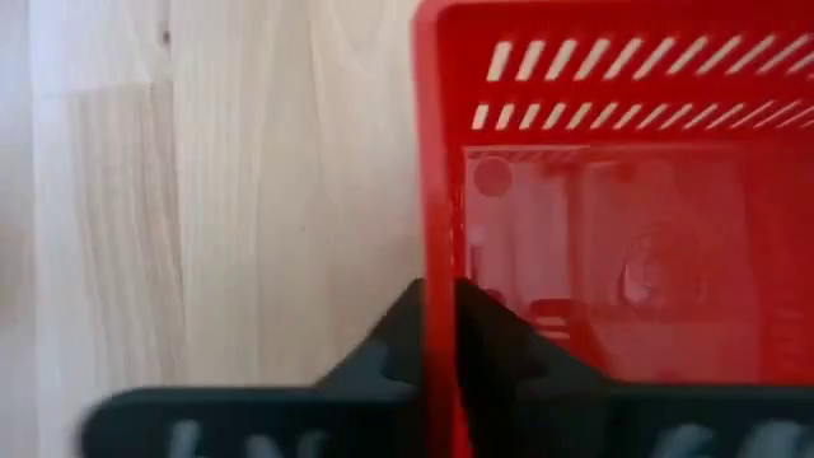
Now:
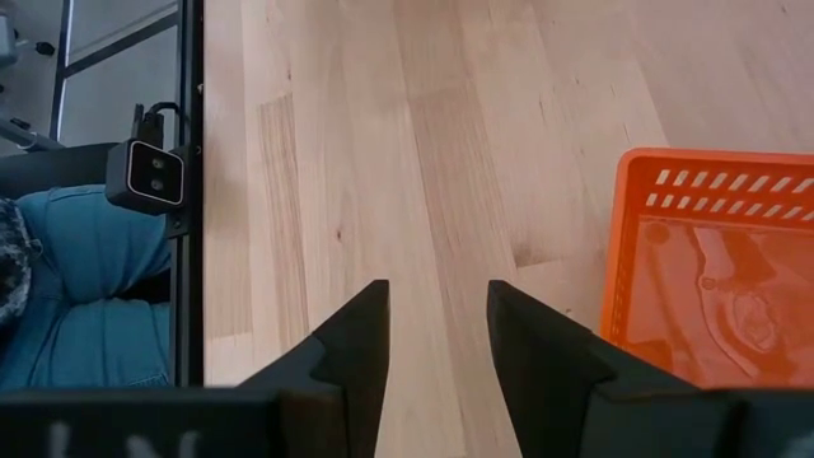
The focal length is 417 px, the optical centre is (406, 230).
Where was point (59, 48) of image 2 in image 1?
out of view
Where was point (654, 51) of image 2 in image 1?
out of view
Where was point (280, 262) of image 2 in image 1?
out of view
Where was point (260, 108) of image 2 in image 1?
[80, 98]
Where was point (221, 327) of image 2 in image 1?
out of view
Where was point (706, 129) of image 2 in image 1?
out of view
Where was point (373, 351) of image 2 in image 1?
on the gripper
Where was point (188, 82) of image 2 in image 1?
out of view
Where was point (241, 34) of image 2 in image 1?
out of view
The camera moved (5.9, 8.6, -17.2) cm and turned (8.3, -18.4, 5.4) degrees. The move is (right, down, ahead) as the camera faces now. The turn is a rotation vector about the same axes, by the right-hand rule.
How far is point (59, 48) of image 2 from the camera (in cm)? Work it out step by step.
In image 1: out of view, so can't triangulate
Estimated depth ≈ 173.9 cm
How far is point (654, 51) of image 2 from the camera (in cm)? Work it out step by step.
In image 1: out of view, so can't triangulate
Estimated depth ≈ 23.6 cm
